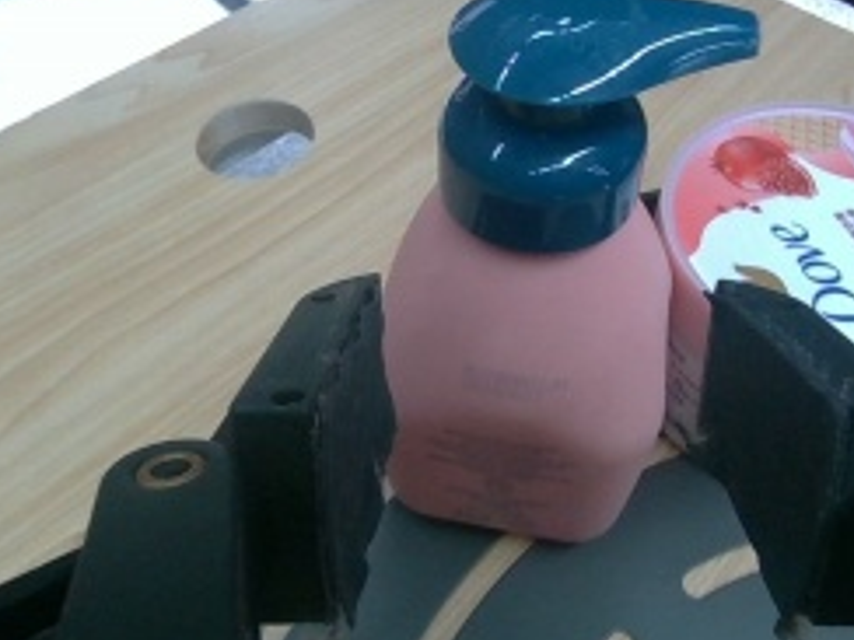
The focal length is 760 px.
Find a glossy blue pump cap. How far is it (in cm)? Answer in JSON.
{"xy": [565, 43], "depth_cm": 12.1}
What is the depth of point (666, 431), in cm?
23.7
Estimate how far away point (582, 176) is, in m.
0.131
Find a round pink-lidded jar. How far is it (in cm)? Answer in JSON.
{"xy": [824, 208], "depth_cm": 20.2}
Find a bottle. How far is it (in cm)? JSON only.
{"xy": [530, 274], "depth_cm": 14.3}
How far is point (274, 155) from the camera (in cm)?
33.0
